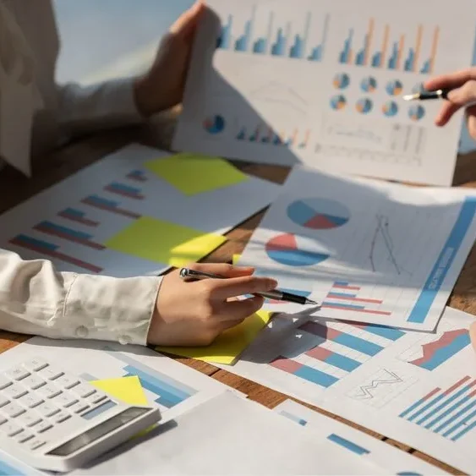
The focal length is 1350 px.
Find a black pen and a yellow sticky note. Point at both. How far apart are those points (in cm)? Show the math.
Black pen: at (266, 295), depth ≈ 127.5 cm
Yellow sticky note: at (164, 242), depth ≈ 142.7 cm
Difference in the image plane ≈ 11.6 cm
Depth difference = 142.7 − 127.5 = 15.2 cm
Straight-line distance = √(difference in the image plane² + depth difference²) = √(11.6² + 15.2²) = 19.1 cm
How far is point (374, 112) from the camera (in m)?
1.573
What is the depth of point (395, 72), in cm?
156.3
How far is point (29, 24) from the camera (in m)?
1.575
